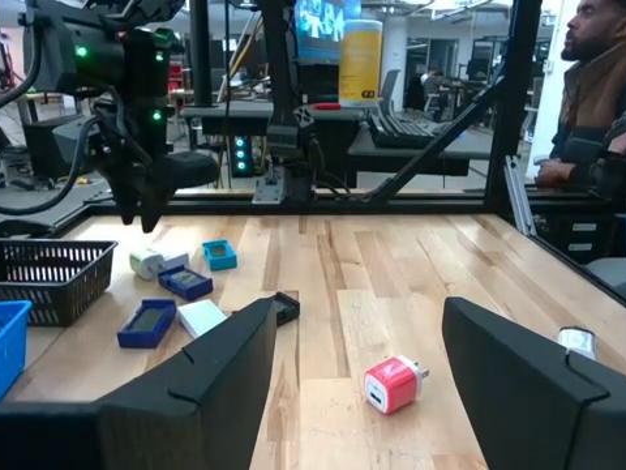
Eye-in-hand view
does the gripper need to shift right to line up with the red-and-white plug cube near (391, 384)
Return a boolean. true
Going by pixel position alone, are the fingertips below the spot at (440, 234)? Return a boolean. true
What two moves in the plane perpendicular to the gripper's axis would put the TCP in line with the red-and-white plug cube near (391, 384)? right by 0.039 m, down by 0.148 m
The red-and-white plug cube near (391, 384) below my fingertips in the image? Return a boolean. true
